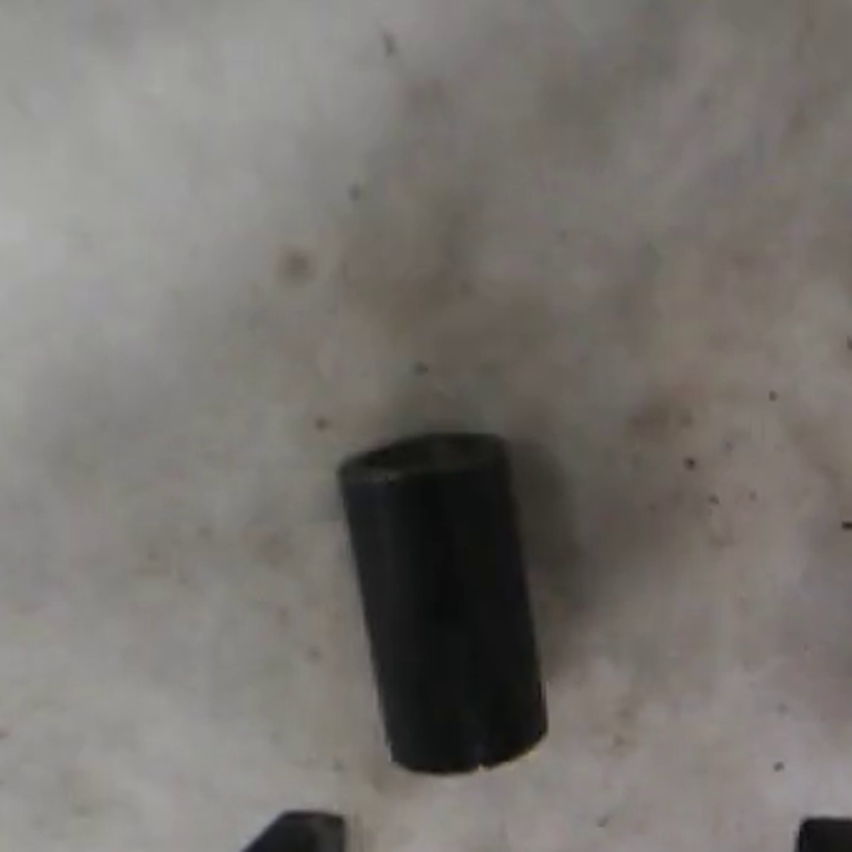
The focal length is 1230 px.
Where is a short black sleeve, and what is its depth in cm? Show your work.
Position in the image: (444, 602)
Edges: (364, 617), (527, 590)
Apparent size = sqrt((527 - 364)^2 + (617 - 590)^2) = 165 px
Real size: about 1.7 cm
Depth = focal length * real size / apparent size = 1230 * 1.7 / 165 = 12.7 cm
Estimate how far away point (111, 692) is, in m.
0.14
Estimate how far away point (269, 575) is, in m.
0.14
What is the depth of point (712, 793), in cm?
15.0
